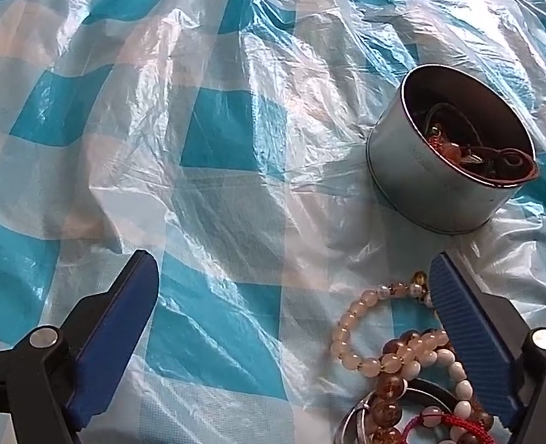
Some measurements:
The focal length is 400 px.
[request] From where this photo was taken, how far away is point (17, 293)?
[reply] 0.145 m
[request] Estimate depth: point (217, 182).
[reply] 0.199 m
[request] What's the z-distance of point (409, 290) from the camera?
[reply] 0.192 m
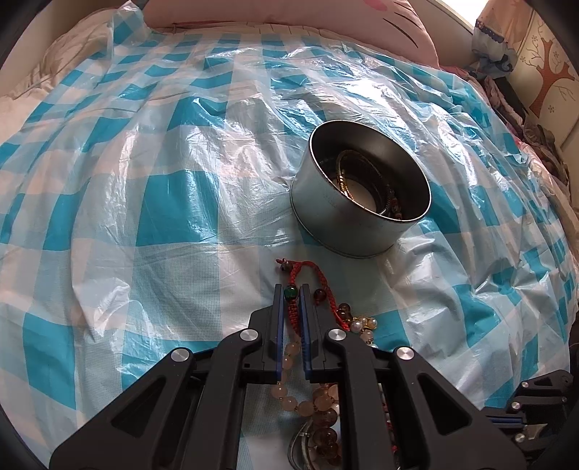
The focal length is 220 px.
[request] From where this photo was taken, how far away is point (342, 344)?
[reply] 0.071 m
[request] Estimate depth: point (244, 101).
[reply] 0.199 m
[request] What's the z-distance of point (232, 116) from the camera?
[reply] 0.187 m
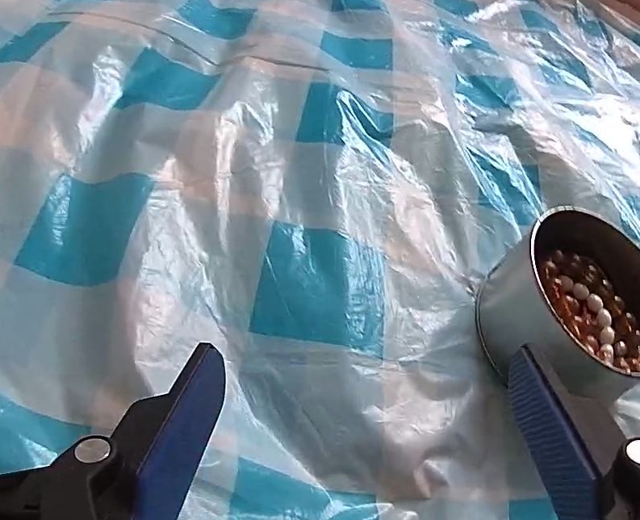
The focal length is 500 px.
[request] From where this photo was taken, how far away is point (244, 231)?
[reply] 0.214 m
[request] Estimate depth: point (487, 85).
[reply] 0.365 m
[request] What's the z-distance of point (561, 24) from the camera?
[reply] 0.548 m
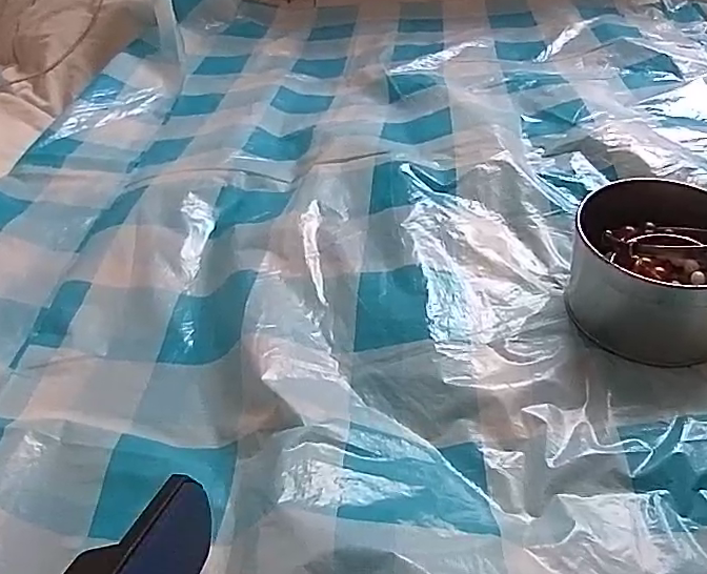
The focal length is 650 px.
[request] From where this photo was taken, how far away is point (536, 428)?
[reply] 0.254 m
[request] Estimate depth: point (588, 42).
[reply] 0.621 m
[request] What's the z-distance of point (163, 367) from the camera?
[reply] 0.316 m
